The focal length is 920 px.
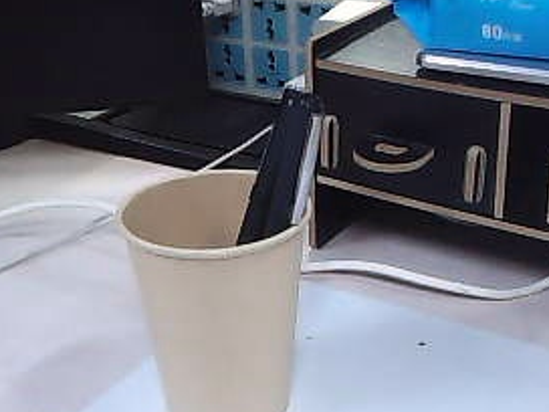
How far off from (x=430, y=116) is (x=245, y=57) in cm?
32.5

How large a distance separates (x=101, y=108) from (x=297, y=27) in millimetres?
187

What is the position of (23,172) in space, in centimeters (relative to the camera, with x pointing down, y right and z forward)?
(-2.3, -17.5, 64.1)

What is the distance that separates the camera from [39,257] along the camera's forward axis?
526 millimetres

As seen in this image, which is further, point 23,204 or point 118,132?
point 118,132

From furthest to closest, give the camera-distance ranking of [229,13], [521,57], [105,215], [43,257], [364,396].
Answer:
[229,13], [105,215], [43,257], [521,57], [364,396]

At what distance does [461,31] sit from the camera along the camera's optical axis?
0.44m

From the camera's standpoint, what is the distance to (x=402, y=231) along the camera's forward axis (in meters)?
0.54

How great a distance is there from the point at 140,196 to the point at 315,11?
0.37 m

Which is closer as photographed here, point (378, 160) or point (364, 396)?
point (364, 396)

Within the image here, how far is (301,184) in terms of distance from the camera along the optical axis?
1.085 ft

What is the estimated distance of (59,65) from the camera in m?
0.59

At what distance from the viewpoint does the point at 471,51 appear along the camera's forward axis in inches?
17.30

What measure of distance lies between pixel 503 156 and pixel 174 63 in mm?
241

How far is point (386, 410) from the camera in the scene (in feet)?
1.27

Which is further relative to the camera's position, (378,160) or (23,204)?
(23,204)

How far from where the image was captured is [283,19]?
0.72m

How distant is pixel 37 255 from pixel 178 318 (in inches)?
8.18

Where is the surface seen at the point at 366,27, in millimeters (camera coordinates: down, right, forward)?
(-99, 51, 510)

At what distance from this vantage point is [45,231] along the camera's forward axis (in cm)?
55.6

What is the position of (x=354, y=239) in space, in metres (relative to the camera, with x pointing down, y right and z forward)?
(0.019, 0.046, 0.531)

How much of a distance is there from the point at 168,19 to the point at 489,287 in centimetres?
25.9

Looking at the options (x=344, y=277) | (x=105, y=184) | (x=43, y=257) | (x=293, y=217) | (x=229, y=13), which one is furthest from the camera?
(x=229, y=13)
